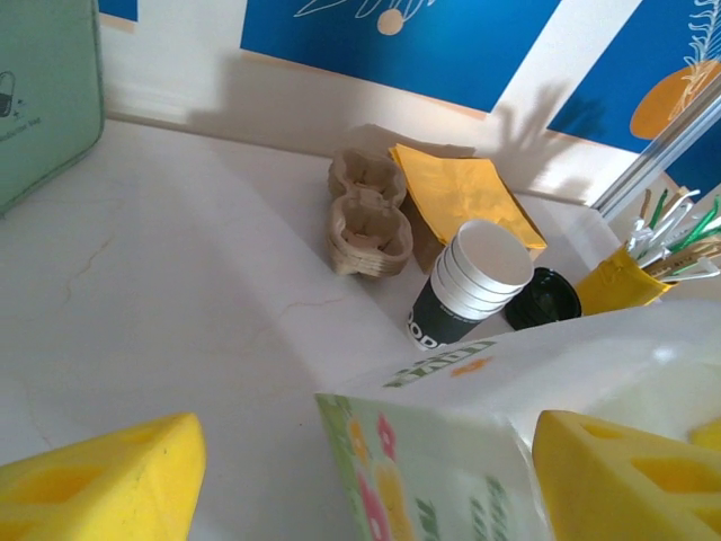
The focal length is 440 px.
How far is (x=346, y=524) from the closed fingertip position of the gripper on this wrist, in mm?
347

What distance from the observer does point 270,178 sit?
0.643 meters

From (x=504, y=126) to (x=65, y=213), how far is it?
0.676 meters

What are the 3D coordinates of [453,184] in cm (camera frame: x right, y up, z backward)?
(14.6, 13.5, -70.2)

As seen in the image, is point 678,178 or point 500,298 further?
point 678,178

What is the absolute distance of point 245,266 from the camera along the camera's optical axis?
0.525m

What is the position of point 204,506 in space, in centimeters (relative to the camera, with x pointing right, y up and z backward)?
(-12.7, -19.2, -35.6)

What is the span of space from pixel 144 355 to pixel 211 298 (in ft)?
0.303

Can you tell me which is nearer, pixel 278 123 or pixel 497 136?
pixel 278 123

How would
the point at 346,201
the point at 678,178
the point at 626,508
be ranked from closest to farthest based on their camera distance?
1. the point at 626,508
2. the point at 346,201
3. the point at 678,178

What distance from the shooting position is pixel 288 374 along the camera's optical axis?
0.457m

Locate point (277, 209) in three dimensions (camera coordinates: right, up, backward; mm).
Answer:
(-114, 83, -606)

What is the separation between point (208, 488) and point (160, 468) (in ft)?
1.106

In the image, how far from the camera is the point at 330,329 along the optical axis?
0.511 meters

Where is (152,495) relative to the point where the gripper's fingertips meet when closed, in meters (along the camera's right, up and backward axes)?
(-0.037, -0.003, 0.019)

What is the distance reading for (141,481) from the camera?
0.070m

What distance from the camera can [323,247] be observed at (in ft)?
1.942

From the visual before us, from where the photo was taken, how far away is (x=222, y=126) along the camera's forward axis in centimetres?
68.0

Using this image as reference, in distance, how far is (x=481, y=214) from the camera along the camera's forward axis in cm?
67.6

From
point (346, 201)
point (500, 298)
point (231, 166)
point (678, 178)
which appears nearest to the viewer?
point (500, 298)

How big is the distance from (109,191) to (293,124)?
0.294 metres

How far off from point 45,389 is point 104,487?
389mm

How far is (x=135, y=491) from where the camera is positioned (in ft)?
0.225

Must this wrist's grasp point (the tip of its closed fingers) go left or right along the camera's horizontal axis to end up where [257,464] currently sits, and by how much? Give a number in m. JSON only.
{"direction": "left", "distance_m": 0.094}

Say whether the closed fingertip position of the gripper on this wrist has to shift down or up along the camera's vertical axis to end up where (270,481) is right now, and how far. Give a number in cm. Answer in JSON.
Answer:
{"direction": "down", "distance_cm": 15.1}

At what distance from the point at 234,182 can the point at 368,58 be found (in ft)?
0.864

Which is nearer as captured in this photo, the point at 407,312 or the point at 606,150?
the point at 407,312
